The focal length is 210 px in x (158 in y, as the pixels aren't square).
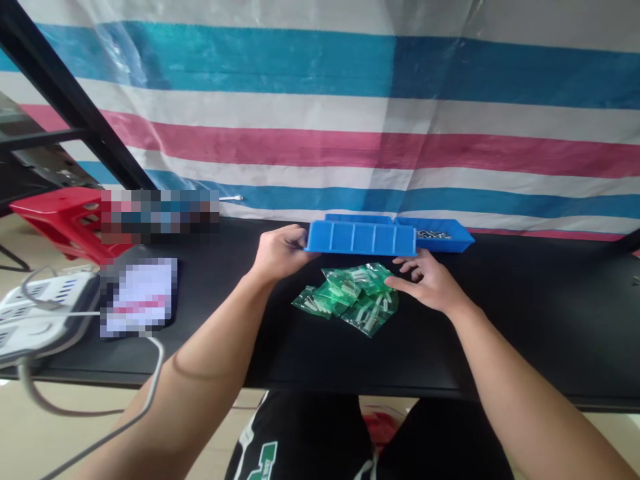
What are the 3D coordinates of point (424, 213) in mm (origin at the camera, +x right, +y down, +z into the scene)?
(263, -89, 511)

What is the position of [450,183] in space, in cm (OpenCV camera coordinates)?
(27.4, -15.8, 41.9)

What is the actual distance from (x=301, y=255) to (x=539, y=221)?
601 mm

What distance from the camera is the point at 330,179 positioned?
0.42m

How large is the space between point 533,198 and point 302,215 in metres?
0.51

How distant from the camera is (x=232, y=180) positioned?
1.442 feet

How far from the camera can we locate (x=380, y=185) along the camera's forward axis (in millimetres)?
421

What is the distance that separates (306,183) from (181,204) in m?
0.29

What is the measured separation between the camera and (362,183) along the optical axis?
419 mm

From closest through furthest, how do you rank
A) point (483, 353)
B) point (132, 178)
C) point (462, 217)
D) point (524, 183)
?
point (483, 353), point (524, 183), point (132, 178), point (462, 217)

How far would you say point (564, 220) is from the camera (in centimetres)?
46.5

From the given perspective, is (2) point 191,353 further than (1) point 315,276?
No

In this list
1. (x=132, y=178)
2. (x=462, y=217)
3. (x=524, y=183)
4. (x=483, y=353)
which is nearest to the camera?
(x=483, y=353)

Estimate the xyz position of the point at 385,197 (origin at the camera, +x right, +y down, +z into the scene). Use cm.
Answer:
(14.4, -12.3, 45.4)

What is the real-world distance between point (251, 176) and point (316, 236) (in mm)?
257

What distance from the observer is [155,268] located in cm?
40.2

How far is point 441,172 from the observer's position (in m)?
0.40

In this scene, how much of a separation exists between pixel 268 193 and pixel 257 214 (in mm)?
94

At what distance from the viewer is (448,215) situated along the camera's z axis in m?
0.51

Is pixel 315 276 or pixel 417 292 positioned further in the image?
pixel 315 276

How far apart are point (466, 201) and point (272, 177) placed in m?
0.43

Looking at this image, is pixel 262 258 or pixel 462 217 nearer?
pixel 262 258

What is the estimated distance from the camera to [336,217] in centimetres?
48.6
